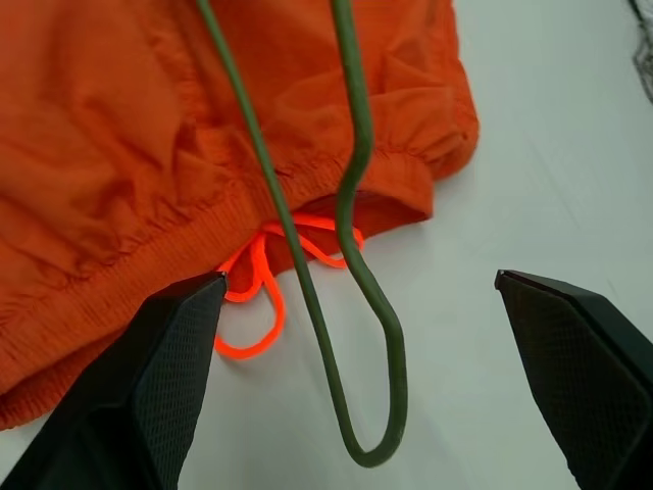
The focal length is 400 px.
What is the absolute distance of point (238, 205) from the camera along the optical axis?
162 mm

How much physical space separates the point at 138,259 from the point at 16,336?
44 millimetres

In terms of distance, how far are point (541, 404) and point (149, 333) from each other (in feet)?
0.256

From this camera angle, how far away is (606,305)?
0.072m

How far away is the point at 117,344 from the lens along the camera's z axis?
2.58 inches

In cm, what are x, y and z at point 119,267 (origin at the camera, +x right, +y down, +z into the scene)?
(-7.5, 0.9, 14.8)

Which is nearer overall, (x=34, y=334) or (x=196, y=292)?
(x=196, y=292)

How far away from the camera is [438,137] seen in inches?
7.63

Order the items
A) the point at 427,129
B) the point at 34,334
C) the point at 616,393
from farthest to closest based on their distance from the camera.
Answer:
the point at 427,129 > the point at 34,334 > the point at 616,393

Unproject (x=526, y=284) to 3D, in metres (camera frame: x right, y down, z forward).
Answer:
(0.046, 0.009, 0.090)

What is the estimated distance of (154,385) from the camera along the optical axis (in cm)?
6.2

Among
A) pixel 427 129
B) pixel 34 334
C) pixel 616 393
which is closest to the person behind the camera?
pixel 616 393

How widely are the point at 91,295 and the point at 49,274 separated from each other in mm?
15

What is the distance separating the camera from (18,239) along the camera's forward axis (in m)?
0.134

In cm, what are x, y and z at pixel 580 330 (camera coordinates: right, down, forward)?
(4.5, 1.5, 6.9)

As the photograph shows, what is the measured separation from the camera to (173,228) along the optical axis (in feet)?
0.512

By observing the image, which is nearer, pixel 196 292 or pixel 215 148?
pixel 196 292

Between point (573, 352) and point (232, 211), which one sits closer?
point (573, 352)

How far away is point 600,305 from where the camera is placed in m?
0.072

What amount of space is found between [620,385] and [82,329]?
151mm

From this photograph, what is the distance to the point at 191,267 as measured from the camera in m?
0.155

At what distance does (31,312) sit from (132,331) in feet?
0.306
